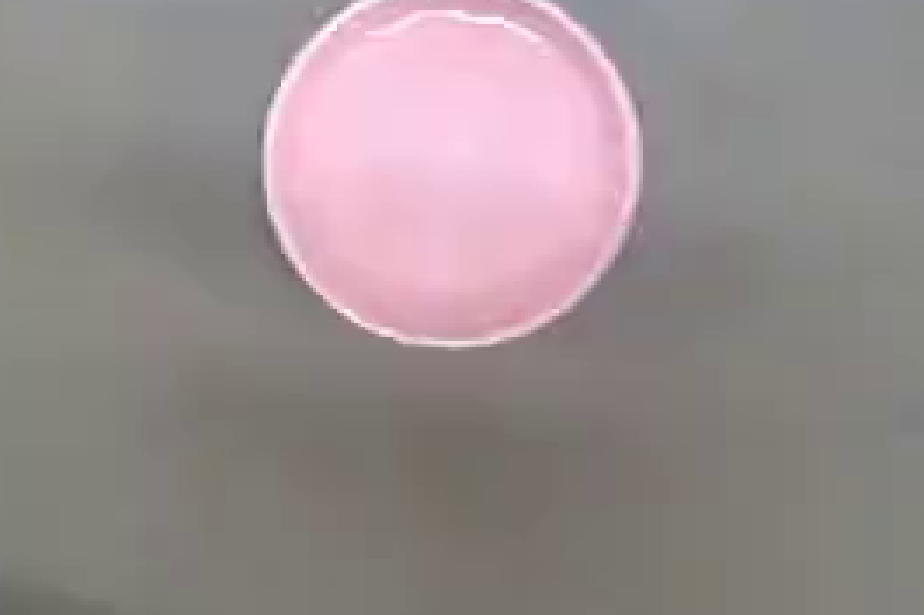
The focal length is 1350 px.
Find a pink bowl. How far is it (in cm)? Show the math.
Position in the image: (449, 140)
Endpoints: (265, 161), (640, 161)
Apparent size = 640 - 265 = 375 px
Real size ≈ 13.6 cm
Distance from the camera = focal length × real size / apparent size = 1350 × 13.6 / 375 = 49.0 cm
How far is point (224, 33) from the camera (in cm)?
52.7
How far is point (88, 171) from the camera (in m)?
0.540
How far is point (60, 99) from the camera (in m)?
0.534
